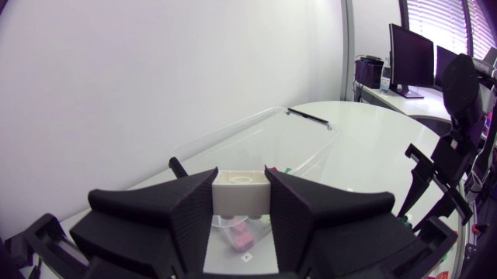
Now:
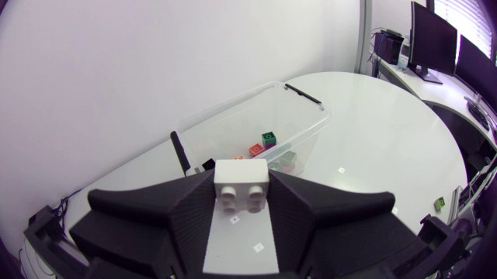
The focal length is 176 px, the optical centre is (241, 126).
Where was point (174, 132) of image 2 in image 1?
[174, 158]
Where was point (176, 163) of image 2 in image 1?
hidden
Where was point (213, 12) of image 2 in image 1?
[208, 38]
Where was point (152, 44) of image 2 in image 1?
[145, 66]
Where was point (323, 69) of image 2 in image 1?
[309, 100]
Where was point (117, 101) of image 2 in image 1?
[103, 126]
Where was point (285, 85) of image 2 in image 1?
[288, 110]
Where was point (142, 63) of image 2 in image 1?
[133, 86]
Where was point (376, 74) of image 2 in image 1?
[359, 101]
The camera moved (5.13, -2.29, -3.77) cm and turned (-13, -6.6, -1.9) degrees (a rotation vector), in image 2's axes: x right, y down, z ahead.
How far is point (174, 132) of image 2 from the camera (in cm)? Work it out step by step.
In image 1: (174, 158)
Lens distortion: small
Without the rotation = (174, 158) rotated by (13, 6.6, 1.9) degrees = (197, 115)
Disparity in x = 197 - 174 = 23 px
Pixels from centre = 197 - 241 = -44 px
Depth = (focal length * move right - pixels from centre * move ahead) / disparity = (176 * 5.13 - (-44) * (-3.77)) / 23 = (902.88 - 165.88) / 23 = 737 / 23 = 32.0 cm
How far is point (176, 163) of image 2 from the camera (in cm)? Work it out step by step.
In image 1: hidden, so can't triangulate
Depth by eye ~ 49.8 cm
